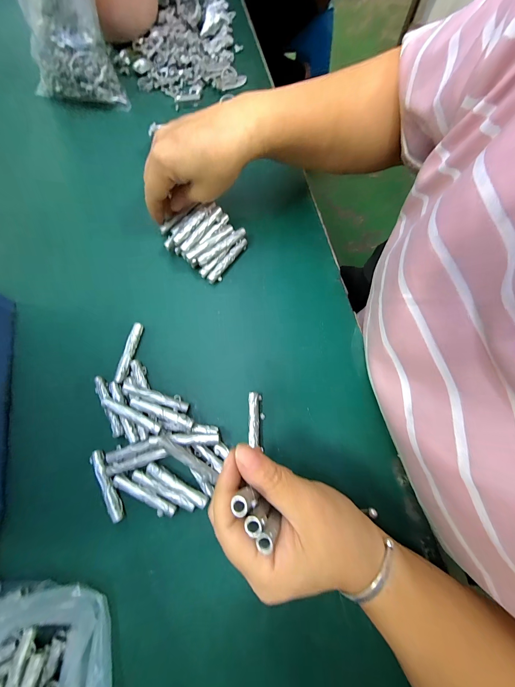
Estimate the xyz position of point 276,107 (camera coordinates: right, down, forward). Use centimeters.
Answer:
(1.6, -19.8, 22.3)

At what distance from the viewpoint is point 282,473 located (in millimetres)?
167

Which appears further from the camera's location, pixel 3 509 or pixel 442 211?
pixel 3 509

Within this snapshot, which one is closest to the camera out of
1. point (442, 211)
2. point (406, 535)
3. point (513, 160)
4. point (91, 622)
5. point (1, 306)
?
point (513, 160)

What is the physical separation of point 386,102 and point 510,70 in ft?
0.402

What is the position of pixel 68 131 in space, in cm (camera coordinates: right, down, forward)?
(-25.4, -28.5, 35.8)

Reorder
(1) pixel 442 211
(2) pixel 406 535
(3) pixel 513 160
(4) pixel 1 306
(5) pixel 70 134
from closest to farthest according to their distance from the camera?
(3) pixel 513 160, (1) pixel 442 211, (2) pixel 406 535, (4) pixel 1 306, (5) pixel 70 134

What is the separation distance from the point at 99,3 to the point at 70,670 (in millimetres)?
699

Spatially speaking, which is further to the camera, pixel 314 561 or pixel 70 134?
pixel 70 134

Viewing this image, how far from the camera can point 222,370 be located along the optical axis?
10.66 inches

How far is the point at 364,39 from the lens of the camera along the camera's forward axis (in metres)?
1.463

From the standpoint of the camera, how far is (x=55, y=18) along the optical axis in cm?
30.6

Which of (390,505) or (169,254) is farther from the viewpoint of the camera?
(169,254)

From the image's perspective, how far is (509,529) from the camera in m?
0.137

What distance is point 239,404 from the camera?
257mm

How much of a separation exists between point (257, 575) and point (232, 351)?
0.592ft

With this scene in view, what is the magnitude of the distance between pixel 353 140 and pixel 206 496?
0.352 meters

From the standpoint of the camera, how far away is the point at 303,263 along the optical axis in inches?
11.75

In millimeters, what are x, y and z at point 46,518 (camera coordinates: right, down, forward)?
(-187, 155, 235)

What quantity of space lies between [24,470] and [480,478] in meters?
0.359

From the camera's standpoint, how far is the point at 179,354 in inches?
10.89

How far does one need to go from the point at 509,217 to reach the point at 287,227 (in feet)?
0.681

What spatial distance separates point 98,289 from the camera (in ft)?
0.979
